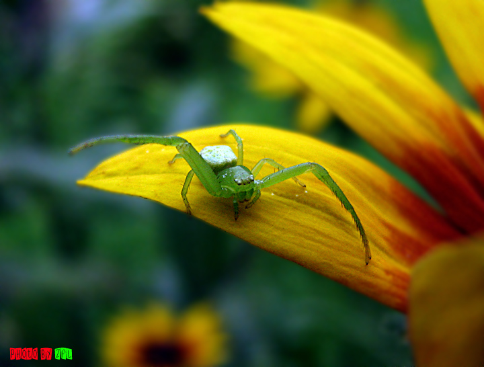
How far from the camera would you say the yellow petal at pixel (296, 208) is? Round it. 4 cm
